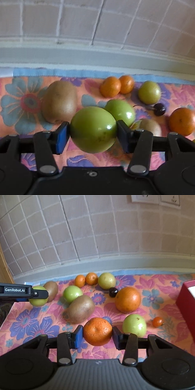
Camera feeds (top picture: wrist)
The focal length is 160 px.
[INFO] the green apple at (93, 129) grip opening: 4 cm
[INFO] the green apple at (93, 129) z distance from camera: 13 cm
